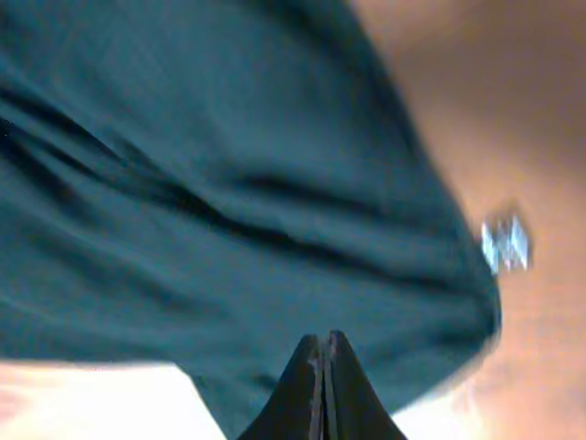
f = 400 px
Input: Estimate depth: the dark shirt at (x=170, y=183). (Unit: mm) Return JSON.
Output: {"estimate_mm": 215}
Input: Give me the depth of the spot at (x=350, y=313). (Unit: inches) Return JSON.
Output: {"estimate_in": 8.3}
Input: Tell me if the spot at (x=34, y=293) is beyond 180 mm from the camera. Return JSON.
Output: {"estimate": true}
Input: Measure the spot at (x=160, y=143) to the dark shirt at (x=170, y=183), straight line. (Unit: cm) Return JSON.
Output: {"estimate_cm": 2.2}
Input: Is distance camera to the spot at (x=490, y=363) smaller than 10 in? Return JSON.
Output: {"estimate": true}
